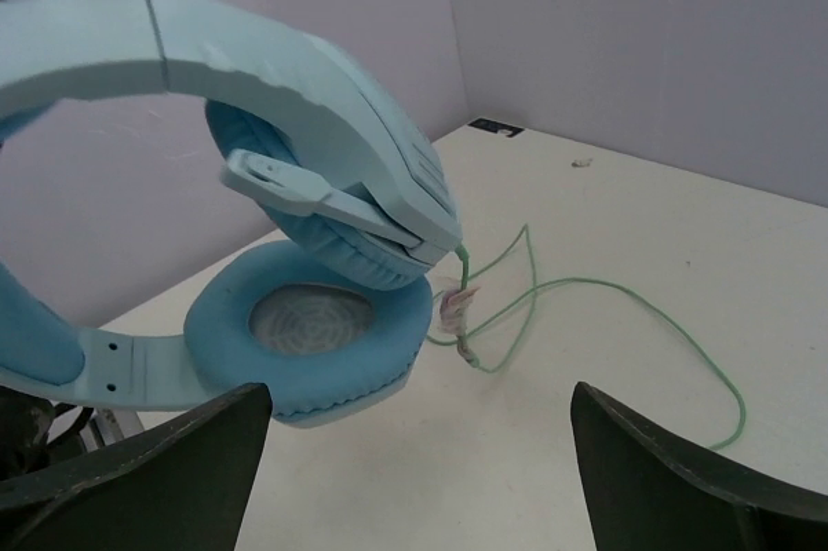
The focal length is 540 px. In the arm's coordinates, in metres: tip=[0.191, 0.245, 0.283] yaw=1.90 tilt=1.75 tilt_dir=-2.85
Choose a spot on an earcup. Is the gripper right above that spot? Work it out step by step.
Earcup: pixel (310, 385)
Going straight down, the gripper lands: below the picture
Offset right in the picture ≈ -0.065 m
Offset up in the picture ≈ 0.072 m
Picture right, in the arm's axes = (cos(yaw), sin(yaw)) = (cos(1.90), sin(1.90)) = (-0.323, 0.946)
Picture up, in the arm's axes = (-sin(yaw), cos(yaw)) = (-0.946, -0.323)
Move = offset right × picture right + offset up × picture up = -0.065 × (-0.323, 0.946) + 0.072 × (-0.946, -0.323) = (-0.047, -0.085) m
New position = tip + move = (0.191, 0.245) + (-0.047, -0.085) = (0.144, 0.160) m
Distance to move = √((-0.047)² + (-0.085)²) = 0.097 m
Lined up (within 0.02 m)? 0.097 ≥ 0.02, so no
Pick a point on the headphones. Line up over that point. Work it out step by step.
Headphones: pixel (320, 316)
Going straight down, the gripper lands: below the picture
Offset right in the picture ≈ -0.069 m
Offset up in the picture ≈ 0.120 m
Picture right, in the arm's axes = (cos(yaw), sin(yaw)) = (cos(1.90), sin(1.90)) = (-0.323, 0.946)
Picture up, in the arm's axes = (-sin(yaw), cos(yaw)) = (-0.946, -0.323)
Move = offset right × picture right + offset up × picture up = -0.069 × (-0.323, 0.946) + 0.120 × (-0.946, -0.323) = (-0.091, -0.104) m
New position = tip + move = (0.191, 0.245) + (-0.091, -0.104) = (0.100, 0.141) m
Distance to move = √((-0.091)² + (-0.104)²) = 0.138 m
Already lined up (within 0.02 m)? 0.138 ≥ 0.02, so no
